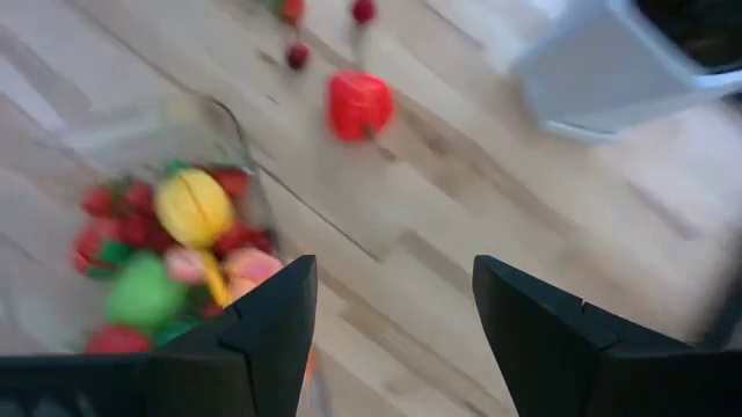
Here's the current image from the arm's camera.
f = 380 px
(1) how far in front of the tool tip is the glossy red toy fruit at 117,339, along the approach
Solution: ~11.5 cm
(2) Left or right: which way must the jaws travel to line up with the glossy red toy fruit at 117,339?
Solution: left
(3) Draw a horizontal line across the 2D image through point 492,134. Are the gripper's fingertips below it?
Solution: yes
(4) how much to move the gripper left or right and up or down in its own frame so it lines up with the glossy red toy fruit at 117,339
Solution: left: 18.7 cm; down: 12.4 cm
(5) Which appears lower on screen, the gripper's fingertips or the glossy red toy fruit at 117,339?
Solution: the glossy red toy fruit at 117,339
